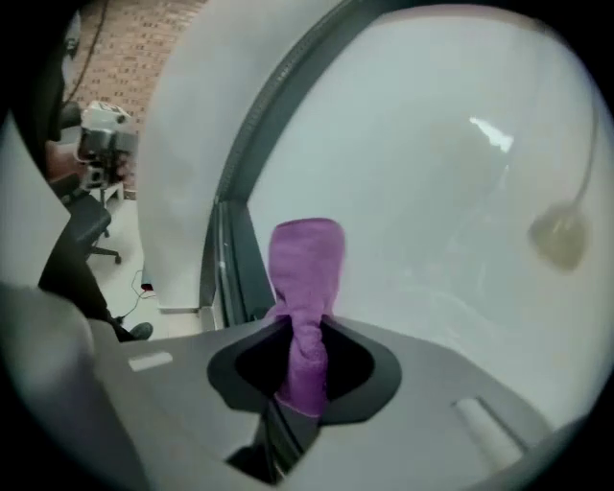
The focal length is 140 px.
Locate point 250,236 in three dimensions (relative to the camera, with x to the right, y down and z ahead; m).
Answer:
(-0.128, -0.017, 0.315)

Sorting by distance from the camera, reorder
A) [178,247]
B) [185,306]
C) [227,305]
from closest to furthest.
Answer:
1. [227,305]
2. [178,247]
3. [185,306]

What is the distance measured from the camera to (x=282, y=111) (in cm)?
26.3

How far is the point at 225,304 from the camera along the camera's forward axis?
0.202 meters

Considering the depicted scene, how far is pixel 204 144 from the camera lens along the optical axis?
0.291 metres

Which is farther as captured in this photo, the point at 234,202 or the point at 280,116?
the point at 234,202

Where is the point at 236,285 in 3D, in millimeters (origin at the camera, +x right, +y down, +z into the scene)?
(-118, 69, 223)

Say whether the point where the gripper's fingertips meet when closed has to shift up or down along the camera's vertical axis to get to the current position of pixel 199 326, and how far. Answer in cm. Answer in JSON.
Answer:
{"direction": "down", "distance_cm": 51.0}

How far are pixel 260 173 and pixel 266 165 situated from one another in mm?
27

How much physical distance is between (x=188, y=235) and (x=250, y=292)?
1.406 feet

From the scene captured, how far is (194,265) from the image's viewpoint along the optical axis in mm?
551

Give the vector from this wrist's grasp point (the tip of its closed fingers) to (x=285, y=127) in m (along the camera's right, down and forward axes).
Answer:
(-0.046, -0.334, 0.184)

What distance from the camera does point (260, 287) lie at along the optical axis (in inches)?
9.43

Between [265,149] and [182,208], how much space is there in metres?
0.331

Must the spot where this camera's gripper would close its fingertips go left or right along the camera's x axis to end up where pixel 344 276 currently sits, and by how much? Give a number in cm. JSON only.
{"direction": "right", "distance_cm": 4.8}

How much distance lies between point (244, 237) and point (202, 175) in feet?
0.820

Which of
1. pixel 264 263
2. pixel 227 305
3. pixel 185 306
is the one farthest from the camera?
pixel 185 306

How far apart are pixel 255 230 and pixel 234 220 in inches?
2.43

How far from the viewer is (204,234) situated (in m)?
0.472

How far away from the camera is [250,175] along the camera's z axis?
350 millimetres

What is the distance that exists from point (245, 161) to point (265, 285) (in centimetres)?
30.4

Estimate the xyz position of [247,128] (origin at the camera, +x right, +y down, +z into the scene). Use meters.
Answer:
(-0.143, -0.272, 0.275)

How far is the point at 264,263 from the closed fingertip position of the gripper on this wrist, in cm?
18.9

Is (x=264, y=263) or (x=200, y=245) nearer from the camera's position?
(x=264, y=263)

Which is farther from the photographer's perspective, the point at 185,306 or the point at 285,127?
the point at 185,306

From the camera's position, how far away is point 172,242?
43.7cm

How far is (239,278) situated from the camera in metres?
0.233
